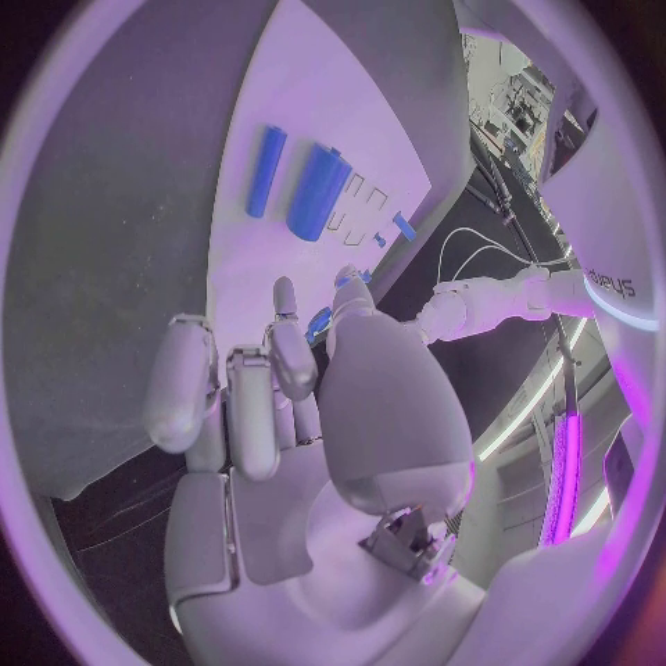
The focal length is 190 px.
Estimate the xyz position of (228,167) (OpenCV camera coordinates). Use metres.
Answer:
(-0.061, -0.082, 0.089)

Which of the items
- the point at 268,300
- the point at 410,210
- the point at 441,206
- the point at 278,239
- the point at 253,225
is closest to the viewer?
the point at 253,225

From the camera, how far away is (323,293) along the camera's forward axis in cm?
33.2

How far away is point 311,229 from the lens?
0.475 feet

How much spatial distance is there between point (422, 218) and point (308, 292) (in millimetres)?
365

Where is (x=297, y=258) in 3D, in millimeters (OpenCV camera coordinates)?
(-33, -68, 207)

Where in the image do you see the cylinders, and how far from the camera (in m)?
(318,192), 0.125 m

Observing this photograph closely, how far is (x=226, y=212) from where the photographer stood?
110mm

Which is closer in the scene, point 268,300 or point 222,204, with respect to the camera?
point 222,204

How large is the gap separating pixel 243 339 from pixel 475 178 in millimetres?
911

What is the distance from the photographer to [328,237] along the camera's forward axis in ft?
0.717

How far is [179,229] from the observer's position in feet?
0.312

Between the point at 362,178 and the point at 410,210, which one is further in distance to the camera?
the point at 410,210

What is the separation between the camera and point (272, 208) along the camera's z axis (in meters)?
0.136

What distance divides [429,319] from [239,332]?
0.391 m

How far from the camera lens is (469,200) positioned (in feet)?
1.791

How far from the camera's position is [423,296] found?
0.740 meters
